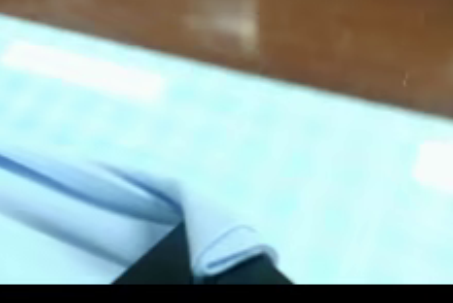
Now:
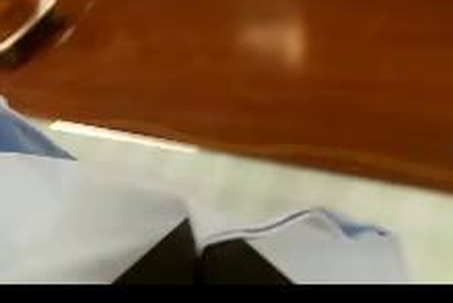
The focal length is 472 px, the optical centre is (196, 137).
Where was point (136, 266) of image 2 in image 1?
on the gripper
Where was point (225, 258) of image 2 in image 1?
on the gripper
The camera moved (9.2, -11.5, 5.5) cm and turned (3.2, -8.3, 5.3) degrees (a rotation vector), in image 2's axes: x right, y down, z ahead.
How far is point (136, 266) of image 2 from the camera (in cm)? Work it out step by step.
Match in image 1: it moves with the camera, so can't triangulate
Depth ≈ 14.1 cm
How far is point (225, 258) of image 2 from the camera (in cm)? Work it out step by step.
Match in image 1: it moves with the camera, so can't triangulate
Depth ≈ 14.9 cm
